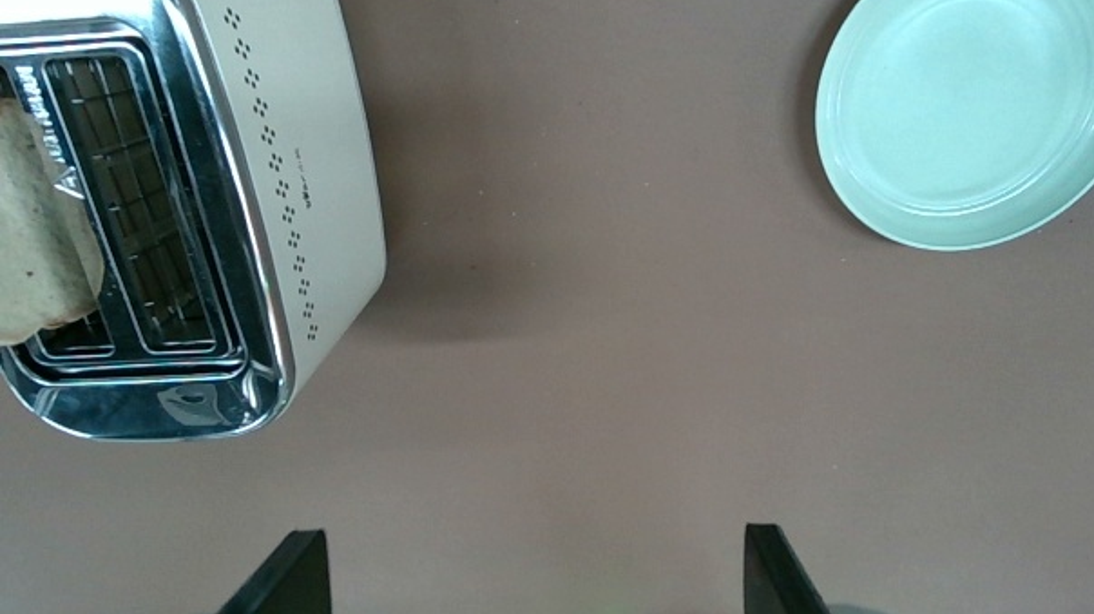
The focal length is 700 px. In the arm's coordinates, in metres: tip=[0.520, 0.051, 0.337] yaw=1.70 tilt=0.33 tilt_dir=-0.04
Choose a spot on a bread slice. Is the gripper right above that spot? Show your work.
Bread slice: pixel (49, 252)
Going straight down, the gripper lands at: (598, 165)
Error right in the image ≈ -0.248 m
Error up in the image ≈ 0.008 m, ignoring height (the point only appears below the landing spot because of the viewpoint)
Image right, in the arm's axes = (cos(yaw), sin(yaw)) = (cos(1.70), sin(1.70)) = (-0.129, 0.992)
Image up, in the arm's axes = (-sin(yaw), cos(yaw)) = (-0.992, -0.129)
Move = error right · image right + error up · image up = -0.248 · (-0.129, 0.992) + 0.008 · (-0.992, -0.129) = (0.024, -0.247) m
New position = tip + move = (0.520, 0.051) + (0.024, -0.247) = (0.544, -0.196) m
Distance to move = √(0.024² + (-0.247)²) = 0.248 m
Lined up (within 0.02 m)? 0.248 ≥ 0.02, so no
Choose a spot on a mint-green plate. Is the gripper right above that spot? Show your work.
Mint-green plate: pixel (984, 87)
Going straight down, the gripper lands at: (598, 165)
Error right in the image ≈ 0.249 m
Error up in the image ≈ 0.050 m
Image right, in the arm's axes = (cos(yaw), sin(yaw)) = (cos(1.70), sin(1.70)) = (-0.129, 0.992)
Image up, in the arm's axes = (-sin(yaw), cos(yaw)) = (-0.992, -0.129)
Move = error right · image right + error up · image up = 0.249 · (-0.129, 0.992) + 0.050 · (-0.992, -0.129) = (-0.082, 0.241) m
New position = tip + move = (0.520, 0.051) + (-0.082, 0.241) = (0.438, 0.292) m
Distance to move = √((-0.082)² + 0.241²) = 0.255 m
Lined up (within 0.02 m)? 0.255 ≥ 0.02, so no
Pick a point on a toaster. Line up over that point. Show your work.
Toaster: pixel (174, 53)
Going straight down, the gripper lands at: (598, 165)
Error right in the image ≈ -0.166 m
Error up in the image ≈ 0.095 m
Image right, in the arm's axes = (cos(yaw), sin(yaw)) = (cos(1.70), sin(1.70)) = (-0.129, 0.992)
Image up, in the arm's axes = (-sin(yaw), cos(yaw)) = (-0.992, -0.129)
Move = error right · image right + error up · image up = -0.166 · (-0.129, 0.992) + 0.095 · (-0.992, -0.129) = (-0.073, -0.177) m
New position = tip + move = (0.520, 0.051) + (-0.073, -0.177) = (0.447, -0.126) m
Distance to move = √((-0.073)² + (-0.177)²) = 0.191 m
Lined up to begin with (within 0.02 m)? 0.191 ≥ 0.02, so no
